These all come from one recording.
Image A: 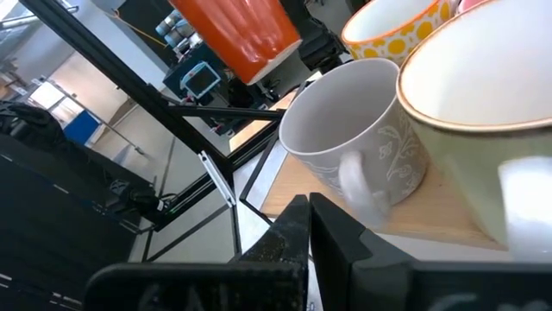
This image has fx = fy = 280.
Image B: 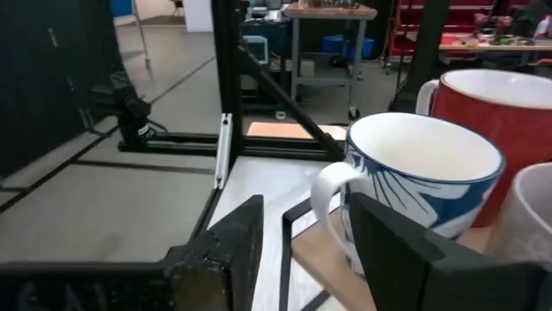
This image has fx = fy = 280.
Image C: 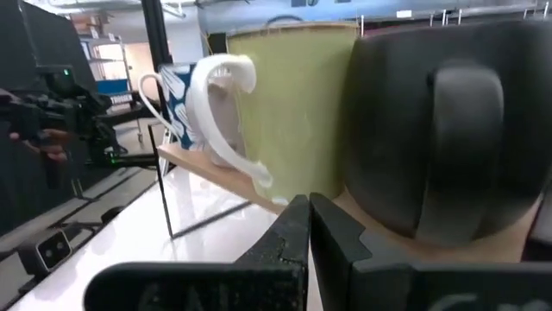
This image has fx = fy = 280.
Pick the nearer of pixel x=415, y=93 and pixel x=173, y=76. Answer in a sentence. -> Looking at pixel x=415, y=93 and pixel x=173, y=76, what sits nearer the lens is pixel x=415, y=93.
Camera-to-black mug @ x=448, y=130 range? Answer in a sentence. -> The range from the camera to the black mug @ x=448, y=130 is 0.3 feet.
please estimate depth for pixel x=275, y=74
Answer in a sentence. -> From where the picture was taken, pixel x=275, y=74 is about 0.5 feet away.
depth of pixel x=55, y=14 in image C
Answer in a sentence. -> In camera coordinates, pixel x=55, y=14 in image C has a depth of 8.4 feet.
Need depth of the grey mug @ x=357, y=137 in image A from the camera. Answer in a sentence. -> Along the camera's viewing axis, the grey mug @ x=357, y=137 in image A is 0.6 feet out.
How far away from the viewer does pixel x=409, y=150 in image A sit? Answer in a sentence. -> Measured from the camera, pixel x=409, y=150 in image A is 0.6 feet away.
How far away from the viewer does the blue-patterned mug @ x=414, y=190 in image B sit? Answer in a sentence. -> Along the camera's viewing axis, the blue-patterned mug @ x=414, y=190 in image B is 0.4 feet out.
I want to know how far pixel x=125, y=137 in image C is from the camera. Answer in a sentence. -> The distance between the lens and pixel x=125, y=137 in image C is 13.4 feet.
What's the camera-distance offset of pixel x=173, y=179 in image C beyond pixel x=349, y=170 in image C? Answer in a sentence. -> The distance from the camera to pixel x=173, y=179 in image C exceeds that to pixel x=349, y=170 in image C by 1.6 feet.
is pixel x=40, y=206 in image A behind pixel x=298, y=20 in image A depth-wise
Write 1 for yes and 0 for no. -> 1
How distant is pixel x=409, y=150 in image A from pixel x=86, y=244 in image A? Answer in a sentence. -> A string stretched from pixel x=86, y=244 in image A to pixel x=409, y=150 in image A would measure 9.3 feet.
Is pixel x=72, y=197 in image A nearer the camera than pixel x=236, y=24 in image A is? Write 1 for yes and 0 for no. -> 0
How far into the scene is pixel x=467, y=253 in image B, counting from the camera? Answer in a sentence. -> From where the picture was taken, pixel x=467, y=253 in image B is about 0.2 feet away.
